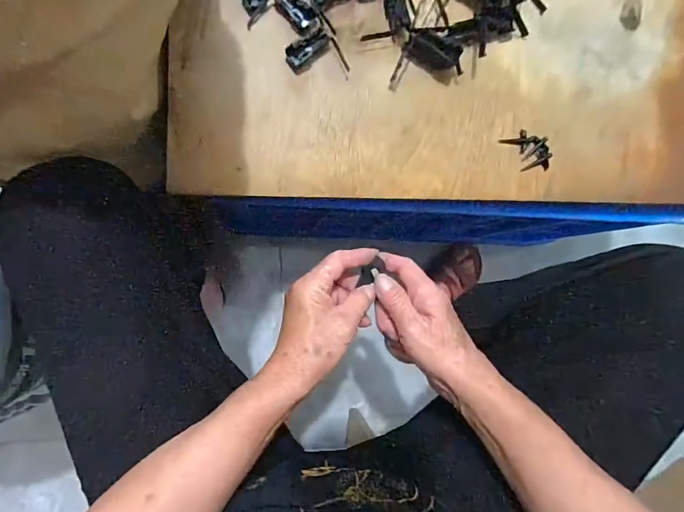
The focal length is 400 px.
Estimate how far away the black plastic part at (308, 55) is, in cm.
40.4
